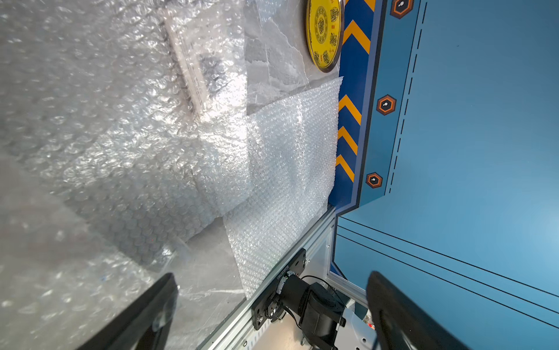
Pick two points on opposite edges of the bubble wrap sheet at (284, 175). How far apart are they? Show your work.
Physical span: about 36.2 cm
Endpoints: (257, 287), (305, 91)
Span in pixels = sqrt((305 - 257)^2 + (287 - 91)^2) = 202 px
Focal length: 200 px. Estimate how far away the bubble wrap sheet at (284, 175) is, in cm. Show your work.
Distance = focal length * physical span / span in pixels = 200 * 36.2 / 202 = 35.8 cm
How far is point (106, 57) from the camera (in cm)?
15.1
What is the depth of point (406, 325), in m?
0.071
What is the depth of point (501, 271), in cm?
44.9
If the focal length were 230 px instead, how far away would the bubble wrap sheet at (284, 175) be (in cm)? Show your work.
Distance = focal length * physical span / span in pixels = 230 * 36.2 / 202 = 41.2 cm
